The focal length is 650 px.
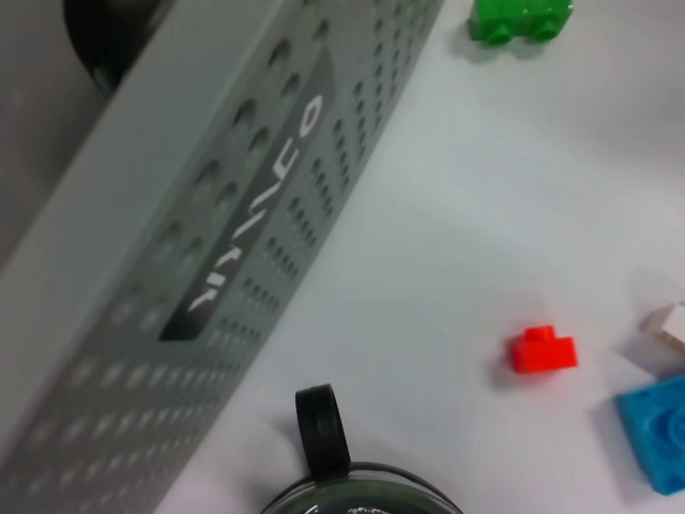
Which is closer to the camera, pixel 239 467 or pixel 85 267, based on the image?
pixel 85 267

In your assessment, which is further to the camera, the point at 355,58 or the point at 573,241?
the point at 573,241

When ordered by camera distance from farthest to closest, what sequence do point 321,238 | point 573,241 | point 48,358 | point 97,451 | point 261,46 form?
point 573,241 > point 321,238 > point 97,451 > point 261,46 > point 48,358

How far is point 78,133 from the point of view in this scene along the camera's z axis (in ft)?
0.764

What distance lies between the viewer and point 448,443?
0.212 metres

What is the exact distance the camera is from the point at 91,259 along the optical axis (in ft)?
0.210

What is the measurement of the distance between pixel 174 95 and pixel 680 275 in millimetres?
200

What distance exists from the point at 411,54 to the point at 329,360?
0.101 m

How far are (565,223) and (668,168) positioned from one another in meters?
0.039

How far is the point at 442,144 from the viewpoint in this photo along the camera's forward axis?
228mm

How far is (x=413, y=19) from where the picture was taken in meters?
0.173

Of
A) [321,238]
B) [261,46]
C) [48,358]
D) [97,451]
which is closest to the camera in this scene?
[48,358]

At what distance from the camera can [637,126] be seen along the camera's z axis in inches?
8.88

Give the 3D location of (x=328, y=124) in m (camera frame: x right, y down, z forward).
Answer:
(-0.002, -0.029, 0.137)

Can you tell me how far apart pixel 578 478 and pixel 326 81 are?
155 mm

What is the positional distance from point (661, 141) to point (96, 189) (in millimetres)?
211

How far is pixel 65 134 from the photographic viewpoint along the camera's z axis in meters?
0.233

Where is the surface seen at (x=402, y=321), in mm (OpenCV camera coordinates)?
(23, 20, 219)

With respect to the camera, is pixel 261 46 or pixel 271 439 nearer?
pixel 261 46

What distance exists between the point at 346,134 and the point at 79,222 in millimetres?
102

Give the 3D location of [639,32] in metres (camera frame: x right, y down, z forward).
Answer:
(0.107, -0.080, 0.231)

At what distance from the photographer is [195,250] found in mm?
103

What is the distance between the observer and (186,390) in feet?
0.473
